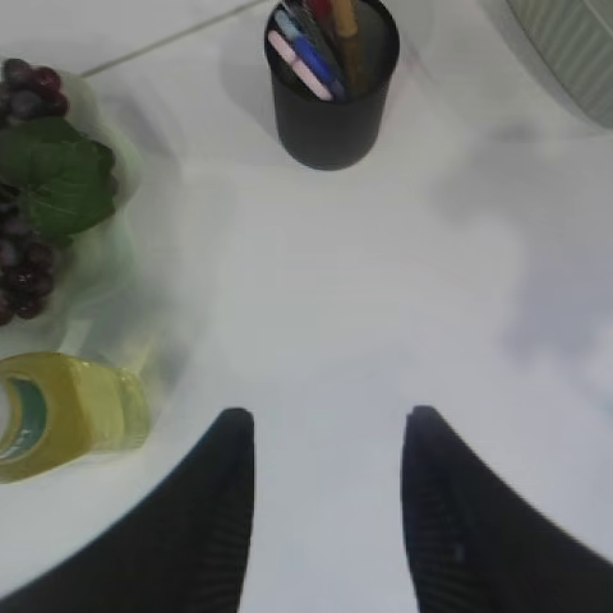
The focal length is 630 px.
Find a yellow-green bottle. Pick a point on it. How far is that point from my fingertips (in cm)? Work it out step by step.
Where the fingertips would meet: pixel (329, 451), depth ≈ 12.0 cm
Yellow-green bottle: pixel (17, 418), depth ≈ 26.8 cm
Ahead = object depth − fingertip depth = 26.8 − 12.0 = 14.8 cm
Right of the fingertips ≈ -12.9 cm
Down from the fingertips ≈ 2.4 cm
Distance = √(ahead² + right² + down²) = √(14.8² + (-12.9)² + 2.4²) = 19.8 cm
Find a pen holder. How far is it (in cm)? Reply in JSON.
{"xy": [326, 134], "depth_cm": 42.2}
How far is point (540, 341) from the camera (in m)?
0.457
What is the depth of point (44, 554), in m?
0.420
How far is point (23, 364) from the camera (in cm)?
30.6
